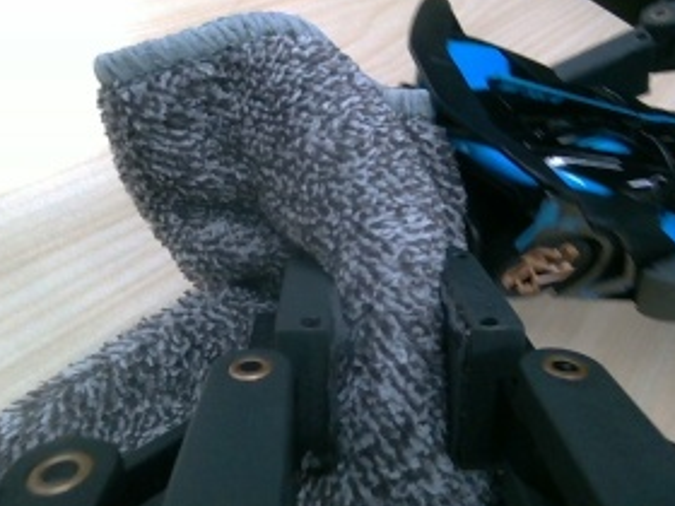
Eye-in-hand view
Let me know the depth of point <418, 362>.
8.0 cm
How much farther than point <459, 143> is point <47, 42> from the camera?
12.3 cm
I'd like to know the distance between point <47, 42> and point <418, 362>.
22.6 cm
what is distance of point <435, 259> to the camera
8.7 cm
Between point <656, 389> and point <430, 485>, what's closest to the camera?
point <430, 485>
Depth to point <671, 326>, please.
23.2 cm
